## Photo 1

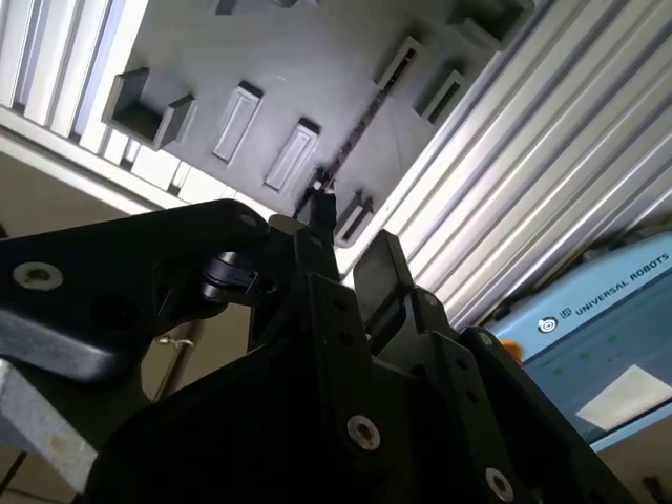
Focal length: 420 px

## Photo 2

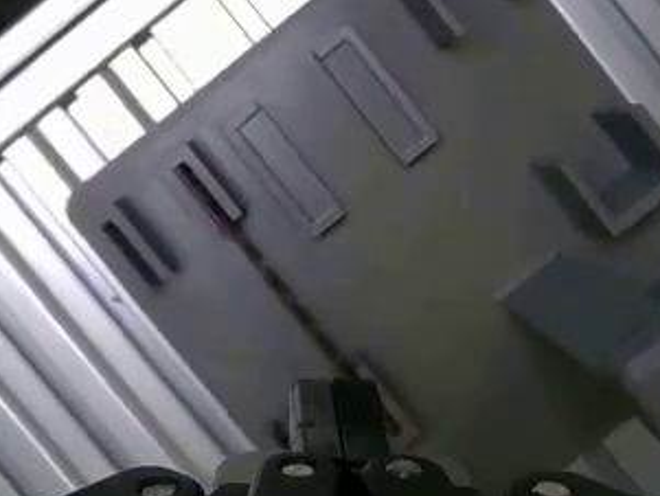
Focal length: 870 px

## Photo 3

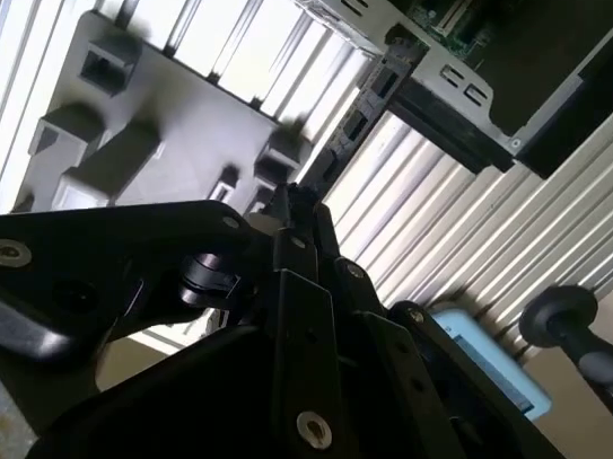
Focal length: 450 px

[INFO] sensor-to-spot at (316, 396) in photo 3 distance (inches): 2.7
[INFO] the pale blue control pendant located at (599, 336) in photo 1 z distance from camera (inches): 14.4
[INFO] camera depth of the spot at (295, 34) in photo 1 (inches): 10.6
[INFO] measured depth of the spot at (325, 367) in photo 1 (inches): 2.8
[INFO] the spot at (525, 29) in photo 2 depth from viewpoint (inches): 13.7
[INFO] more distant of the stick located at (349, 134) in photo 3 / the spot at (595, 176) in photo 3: spot at (595, 176) in photo 3
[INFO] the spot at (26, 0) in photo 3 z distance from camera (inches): 12.6
